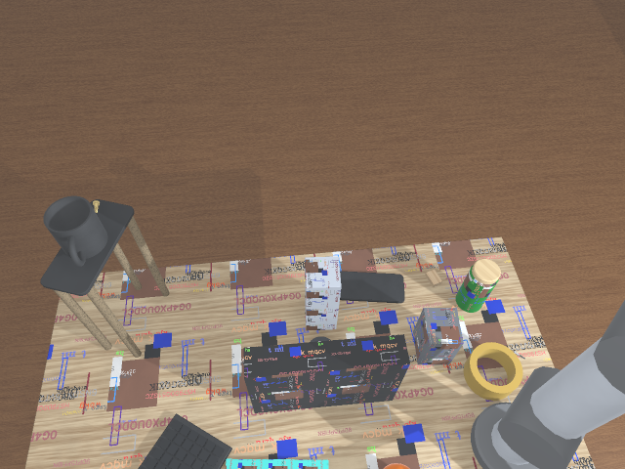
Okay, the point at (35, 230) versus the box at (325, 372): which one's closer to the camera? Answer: the box at (325, 372)
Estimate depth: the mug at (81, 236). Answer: 775 mm
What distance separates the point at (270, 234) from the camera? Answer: 1958 mm
